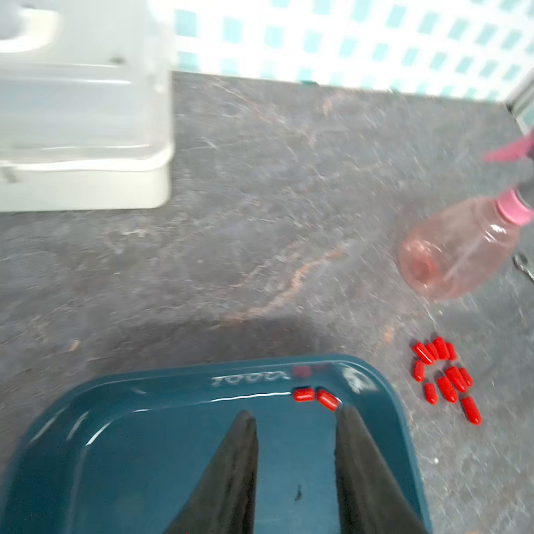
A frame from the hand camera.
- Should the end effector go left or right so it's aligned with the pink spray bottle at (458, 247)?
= right
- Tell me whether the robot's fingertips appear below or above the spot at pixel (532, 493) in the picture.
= above
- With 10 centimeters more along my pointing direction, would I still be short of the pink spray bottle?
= yes
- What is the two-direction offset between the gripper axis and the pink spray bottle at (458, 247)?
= 16.2 centimeters right / 3.3 centimeters down
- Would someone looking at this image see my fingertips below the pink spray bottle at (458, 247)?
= yes
